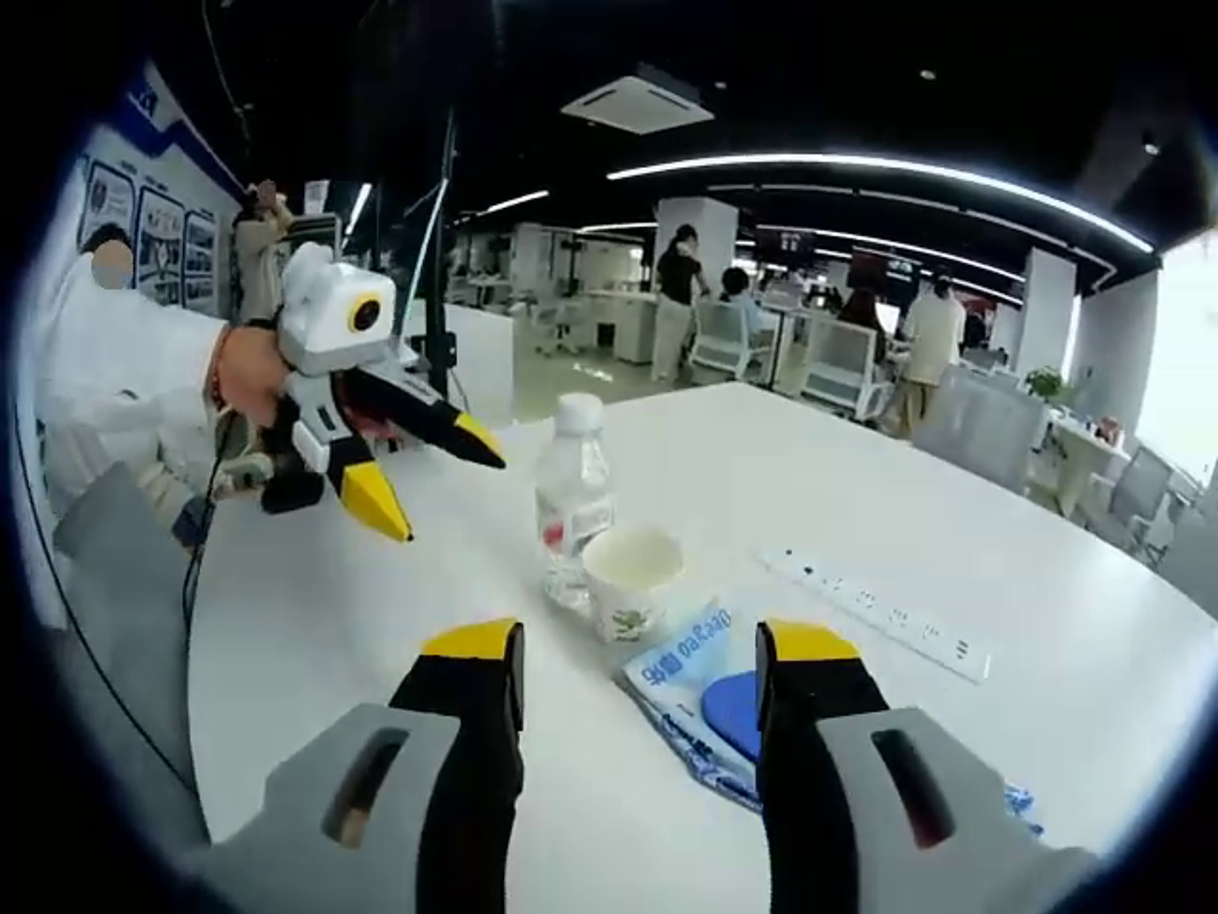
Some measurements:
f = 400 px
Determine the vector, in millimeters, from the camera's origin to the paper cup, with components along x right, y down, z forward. (1, 83, 268)
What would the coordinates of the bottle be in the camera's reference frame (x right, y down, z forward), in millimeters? (-39, 17, 273)
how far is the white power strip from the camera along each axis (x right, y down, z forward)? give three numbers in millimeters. (279, 185, 281)
